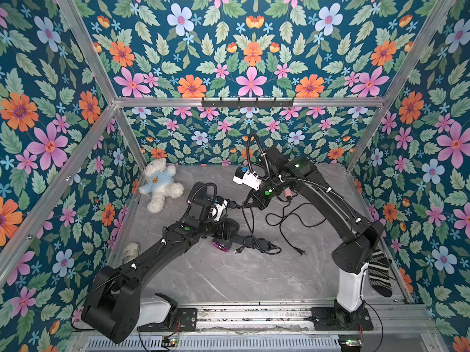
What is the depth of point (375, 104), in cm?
94.8
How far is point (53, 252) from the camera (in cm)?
67.6
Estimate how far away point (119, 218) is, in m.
1.033
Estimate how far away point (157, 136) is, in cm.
110.6
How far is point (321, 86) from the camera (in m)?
0.911
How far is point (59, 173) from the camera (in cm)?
67.6
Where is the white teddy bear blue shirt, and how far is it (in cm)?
(161, 183), 105.2 cm
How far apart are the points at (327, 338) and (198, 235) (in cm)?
55.5
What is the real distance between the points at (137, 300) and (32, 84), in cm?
65.9
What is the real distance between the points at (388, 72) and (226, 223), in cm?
88.3
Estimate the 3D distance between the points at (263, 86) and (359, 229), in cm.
69.5
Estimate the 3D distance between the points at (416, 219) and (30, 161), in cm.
129.7
